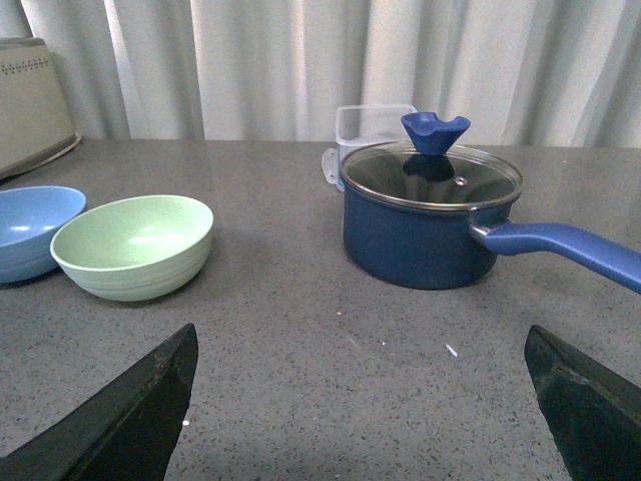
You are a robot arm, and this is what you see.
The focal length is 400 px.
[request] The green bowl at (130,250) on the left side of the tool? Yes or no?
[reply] yes
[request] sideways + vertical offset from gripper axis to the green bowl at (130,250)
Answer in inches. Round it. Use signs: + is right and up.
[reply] (-8, -5)
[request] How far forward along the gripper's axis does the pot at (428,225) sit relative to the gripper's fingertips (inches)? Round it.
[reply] 9
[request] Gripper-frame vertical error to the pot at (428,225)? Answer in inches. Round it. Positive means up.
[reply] -3
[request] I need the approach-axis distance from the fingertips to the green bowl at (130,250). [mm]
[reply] 271
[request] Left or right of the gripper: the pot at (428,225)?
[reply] right
